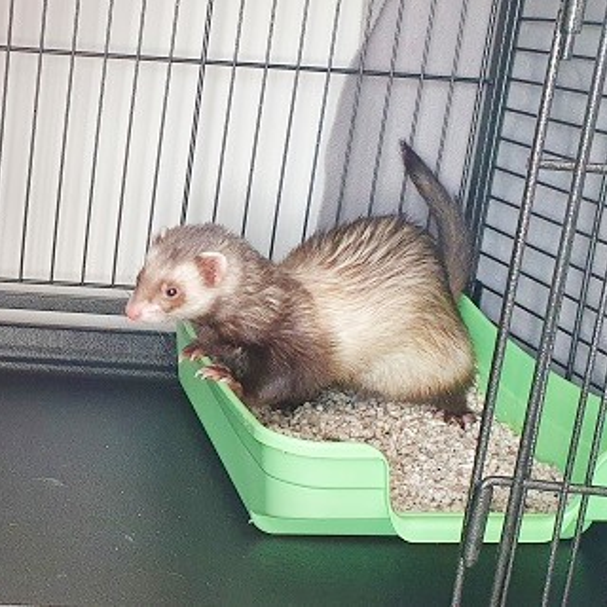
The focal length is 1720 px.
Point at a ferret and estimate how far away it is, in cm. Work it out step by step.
Position in the image: (327, 306)
Edges: (126, 306), (456, 310)
Apparent size = sqrt((456 - 126)^2 + (310 - 306)^2) = 330 px
True size ≈ 26.3 cm
Depth = focal length * true size / apparent size = 1720 * 26.3 / 330 = 137.1 cm
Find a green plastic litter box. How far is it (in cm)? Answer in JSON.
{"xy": [365, 473], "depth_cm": 118.3}
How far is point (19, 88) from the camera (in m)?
1.470
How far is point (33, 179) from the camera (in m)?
1.496
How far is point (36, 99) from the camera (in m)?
1.469
